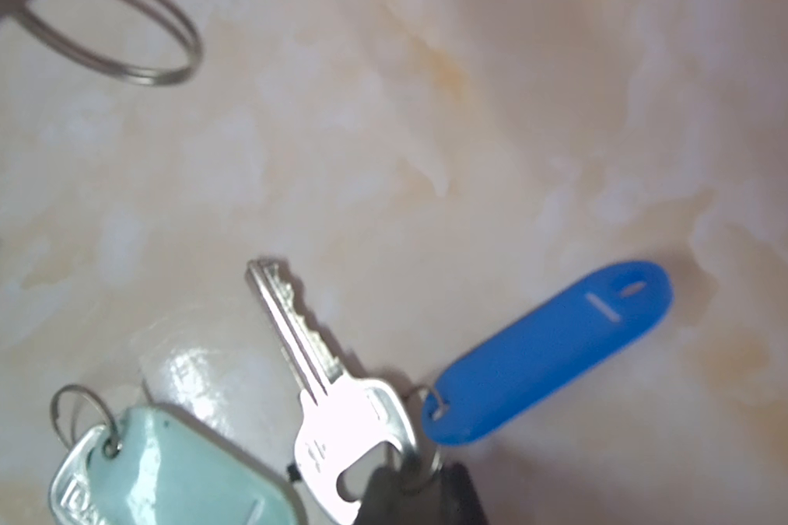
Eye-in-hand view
Q1. Under 2 centimeters from my fingertips to the blue tag @ <609, 307>?
A1. no

Q2. Tool frame: the mint green tag @ <194, 505>'s up/down offset from the tool axis, in cm? Roughly is fine.
A2. down 1 centimeter

Q3. Is the mint green tag @ <194, 505> sitting left or right of the fingertips?
A3. left

